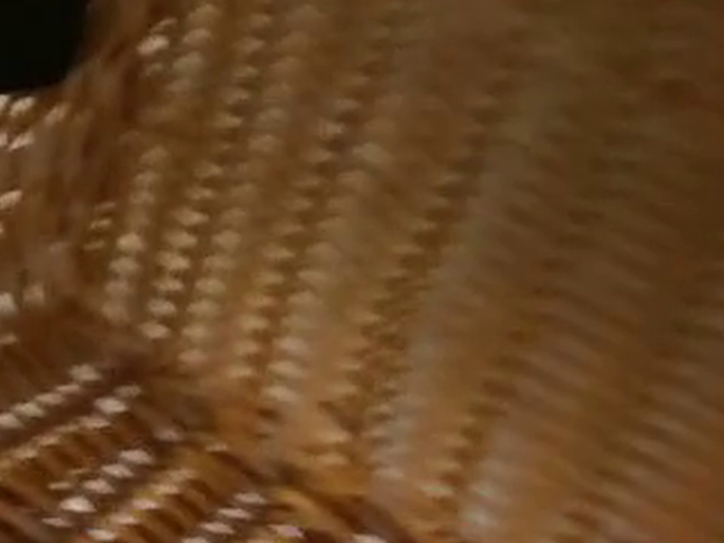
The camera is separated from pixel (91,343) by thirteen inches.
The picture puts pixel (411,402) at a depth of twelve inches.
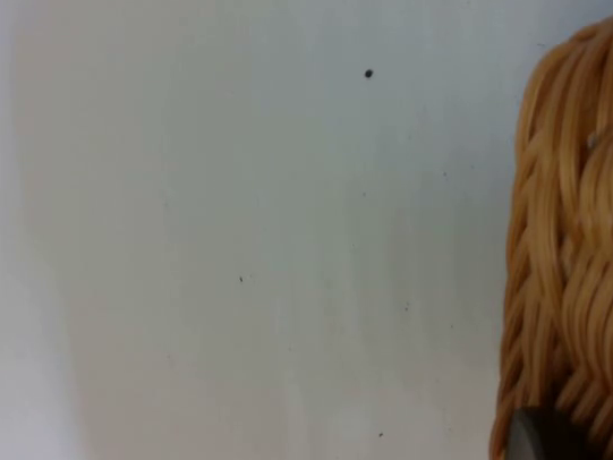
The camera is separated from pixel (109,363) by eight inches.
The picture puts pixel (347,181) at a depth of eight inches.
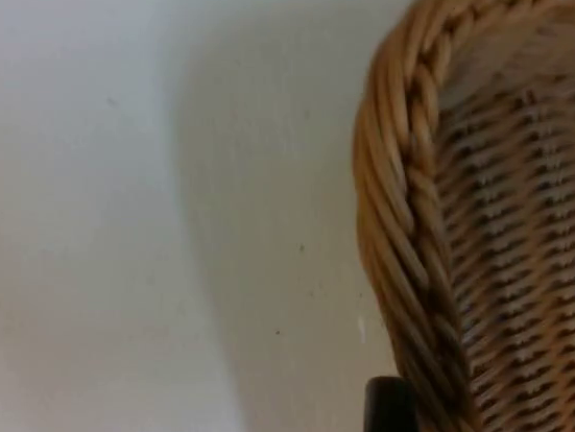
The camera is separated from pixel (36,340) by seven inches.
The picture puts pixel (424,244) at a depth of five inches.
